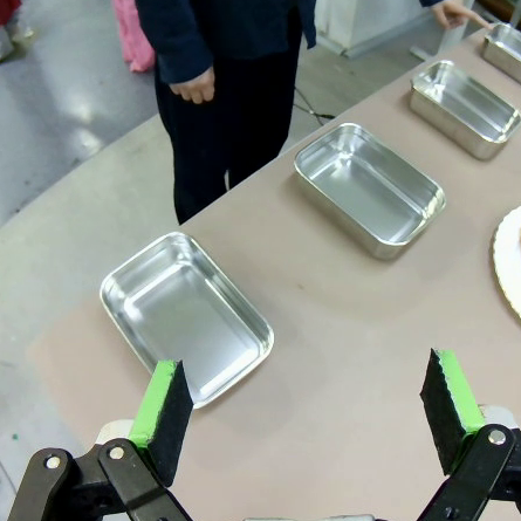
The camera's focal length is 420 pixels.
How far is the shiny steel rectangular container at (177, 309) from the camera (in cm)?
47.0
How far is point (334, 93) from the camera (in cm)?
198.2
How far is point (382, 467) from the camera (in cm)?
41.5
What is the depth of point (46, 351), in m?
0.471
